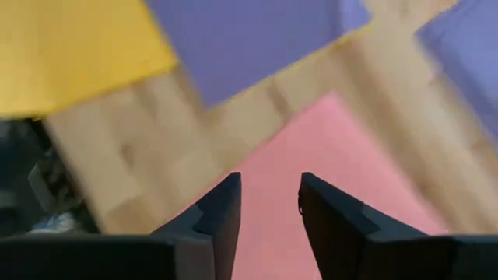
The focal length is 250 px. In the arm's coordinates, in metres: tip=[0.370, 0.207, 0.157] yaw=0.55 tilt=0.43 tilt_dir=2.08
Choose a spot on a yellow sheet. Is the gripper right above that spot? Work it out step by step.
Yellow sheet: pixel (82, 46)
Where the gripper would land: (256, 168)
Offset right in the image: about -0.195 m
Offset up in the image: about 0.136 m
Image right, in the arm's axes = (cos(yaw), sin(yaw)) = (cos(0.55), sin(0.55)) = (0.853, 0.523)
Image up, in the arm's axes = (-sin(yaw), cos(yaw)) = (-0.523, 0.853)
Move = offset right * image right + offset up * image up = -0.195 * (0.853, 0.523) + 0.136 * (-0.523, 0.853) = (-0.237, 0.014) m
Target = tip + move = (0.370, 0.207) + (-0.237, 0.014) = (0.133, 0.221) m
Distance to move = sqrt((-0.237)^2 + 0.014^2) = 0.237 m
Lined up (within 0.02 m)? 0.237 >= 0.02, so no
